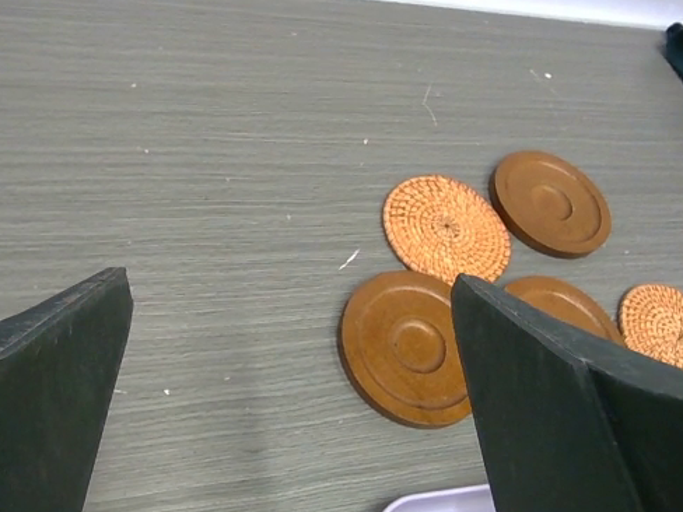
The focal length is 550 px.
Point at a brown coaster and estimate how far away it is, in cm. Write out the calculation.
Position in the image: (396, 336)
Edge pixels: (387, 273), (413, 425)
Size in the image = sqrt((413 - 387)**2 + (425 - 273)**2) = 154 px
True size ~ 10.3 cm
Distance from the camera = focal length * true size / size in the image = 550 * 10.3 / 154 = 36.8 cm
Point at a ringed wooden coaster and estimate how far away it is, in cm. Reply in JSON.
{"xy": [666, 325], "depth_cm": 42.8}
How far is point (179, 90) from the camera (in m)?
0.47
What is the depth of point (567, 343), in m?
0.09
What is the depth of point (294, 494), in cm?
30.7
